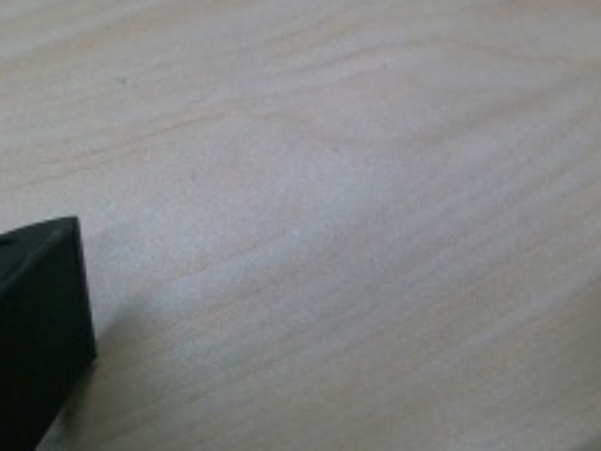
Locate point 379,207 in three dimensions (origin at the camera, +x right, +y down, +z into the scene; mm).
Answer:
(15, -3, 111)

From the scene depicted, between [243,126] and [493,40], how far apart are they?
56mm

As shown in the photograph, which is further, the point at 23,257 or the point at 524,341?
the point at 524,341

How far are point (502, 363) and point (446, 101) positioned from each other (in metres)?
0.05

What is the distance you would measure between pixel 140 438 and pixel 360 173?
0.06 metres

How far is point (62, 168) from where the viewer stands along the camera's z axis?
0.12 metres

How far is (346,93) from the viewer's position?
12.1cm

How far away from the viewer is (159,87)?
12.4 centimetres

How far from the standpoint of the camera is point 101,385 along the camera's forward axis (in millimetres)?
101

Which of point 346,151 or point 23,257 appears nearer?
point 23,257

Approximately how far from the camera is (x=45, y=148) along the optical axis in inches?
4.70

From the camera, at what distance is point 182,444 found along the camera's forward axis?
9.6cm

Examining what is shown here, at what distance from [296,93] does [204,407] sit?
0.06 meters

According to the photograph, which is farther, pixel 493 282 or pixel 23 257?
pixel 493 282

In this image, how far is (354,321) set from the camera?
103mm

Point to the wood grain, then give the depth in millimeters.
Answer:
(338, 140), 117 millimeters

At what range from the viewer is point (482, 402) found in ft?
0.32

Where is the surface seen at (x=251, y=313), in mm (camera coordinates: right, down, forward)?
(-8, 15, 104)
